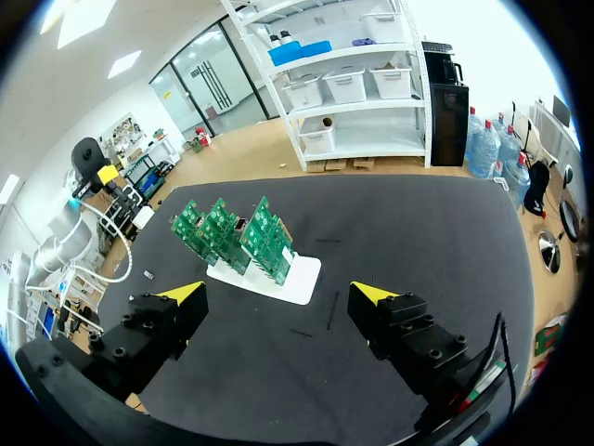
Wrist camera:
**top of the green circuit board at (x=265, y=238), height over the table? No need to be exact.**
~14 cm

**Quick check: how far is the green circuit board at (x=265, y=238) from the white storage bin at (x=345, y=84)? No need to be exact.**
~132 cm

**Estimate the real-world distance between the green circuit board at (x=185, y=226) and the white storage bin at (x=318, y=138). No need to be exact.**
~145 cm

